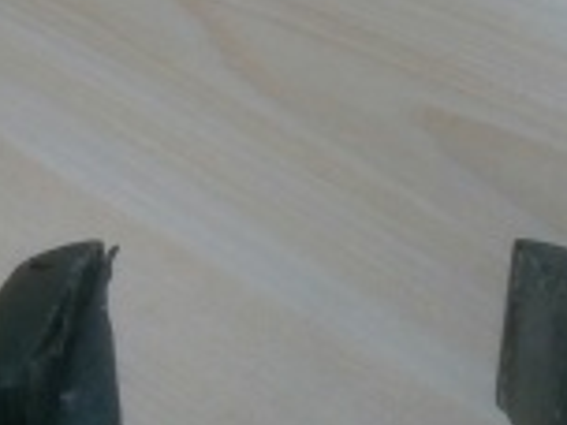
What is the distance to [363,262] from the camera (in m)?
0.189

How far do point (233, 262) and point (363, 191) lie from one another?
3.7cm

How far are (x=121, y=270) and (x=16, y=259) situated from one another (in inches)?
1.07

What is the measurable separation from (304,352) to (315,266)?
0.071 ft

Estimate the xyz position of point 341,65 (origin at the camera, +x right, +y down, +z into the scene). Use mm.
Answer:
(15, -40, 224)

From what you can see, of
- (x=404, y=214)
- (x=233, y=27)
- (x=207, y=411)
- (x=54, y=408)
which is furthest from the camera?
(x=233, y=27)

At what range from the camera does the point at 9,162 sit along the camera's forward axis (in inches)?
8.38

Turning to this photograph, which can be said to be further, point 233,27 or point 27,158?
point 233,27

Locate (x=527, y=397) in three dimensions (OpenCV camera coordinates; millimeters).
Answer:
(31, 24, 105)

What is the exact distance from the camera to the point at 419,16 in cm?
23.2

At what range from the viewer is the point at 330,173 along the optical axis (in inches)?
8.03

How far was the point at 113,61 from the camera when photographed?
231mm

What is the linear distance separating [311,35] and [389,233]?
0.224ft

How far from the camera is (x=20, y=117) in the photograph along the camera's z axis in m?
0.222

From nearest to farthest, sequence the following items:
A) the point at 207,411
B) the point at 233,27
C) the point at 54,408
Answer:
the point at 54,408 < the point at 207,411 < the point at 233,27

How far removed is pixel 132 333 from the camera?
18.2 cm

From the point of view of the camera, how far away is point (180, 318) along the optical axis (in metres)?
0.184

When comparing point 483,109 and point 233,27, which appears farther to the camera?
point 233,27

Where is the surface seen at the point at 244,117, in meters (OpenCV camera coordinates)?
(-0.011, -0.025, 0.216)

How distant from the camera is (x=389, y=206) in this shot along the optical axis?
19.7 cm

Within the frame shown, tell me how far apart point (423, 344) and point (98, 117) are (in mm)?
106

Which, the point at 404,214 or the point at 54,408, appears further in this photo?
the point at 404,214
